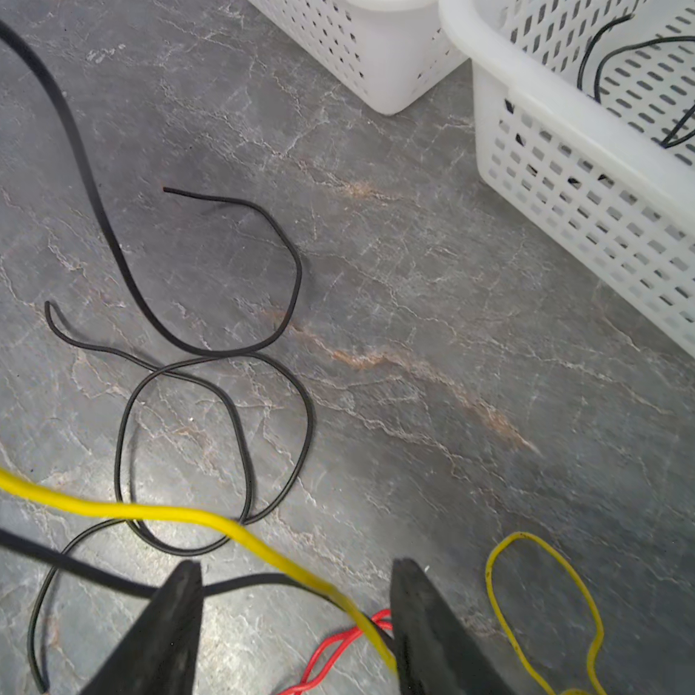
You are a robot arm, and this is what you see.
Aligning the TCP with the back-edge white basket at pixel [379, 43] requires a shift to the right.
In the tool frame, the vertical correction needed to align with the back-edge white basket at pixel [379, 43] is 5.0 inches up.
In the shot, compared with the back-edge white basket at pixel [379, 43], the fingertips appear lower.
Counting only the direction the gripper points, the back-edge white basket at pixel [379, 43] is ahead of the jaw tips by 8.2 inches.
